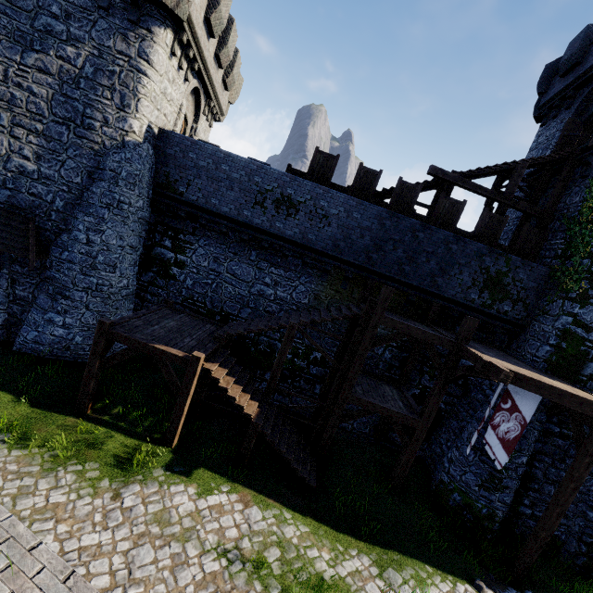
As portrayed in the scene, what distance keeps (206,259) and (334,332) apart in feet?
22.6

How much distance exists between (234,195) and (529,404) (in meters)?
12.9

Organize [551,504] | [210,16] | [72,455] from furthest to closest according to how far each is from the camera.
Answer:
1. [210,16]
2. [551,504]
3. [72,455]

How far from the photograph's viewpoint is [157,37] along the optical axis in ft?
35.4

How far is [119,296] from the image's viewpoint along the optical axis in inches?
487

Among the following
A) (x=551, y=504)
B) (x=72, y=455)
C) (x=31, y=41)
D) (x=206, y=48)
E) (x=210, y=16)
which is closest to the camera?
(x=72, y=455)

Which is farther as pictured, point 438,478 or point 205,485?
point 438,478

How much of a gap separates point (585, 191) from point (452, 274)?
6.44 meters

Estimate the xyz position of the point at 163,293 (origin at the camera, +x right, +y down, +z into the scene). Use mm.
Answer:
(-6380, -156, 14227)

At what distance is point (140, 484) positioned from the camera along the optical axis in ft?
25.6

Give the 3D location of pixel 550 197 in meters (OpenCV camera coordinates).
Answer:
(11.69, -4.54, 13.63)

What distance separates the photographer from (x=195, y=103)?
1653cm

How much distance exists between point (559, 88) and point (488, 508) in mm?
21855

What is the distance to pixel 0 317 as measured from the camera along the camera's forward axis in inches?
468

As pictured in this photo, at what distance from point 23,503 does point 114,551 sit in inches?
93.9

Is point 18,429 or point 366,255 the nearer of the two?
point 18,429

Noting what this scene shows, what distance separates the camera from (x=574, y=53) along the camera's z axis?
619 inches

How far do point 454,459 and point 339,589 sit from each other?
6719 millimetres

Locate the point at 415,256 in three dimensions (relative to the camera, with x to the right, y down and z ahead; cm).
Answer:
(513, -174, 1277)

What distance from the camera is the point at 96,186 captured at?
11281 mm

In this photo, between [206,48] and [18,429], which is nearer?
[18,429]

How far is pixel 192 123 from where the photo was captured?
671 inches

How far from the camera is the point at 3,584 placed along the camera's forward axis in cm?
201
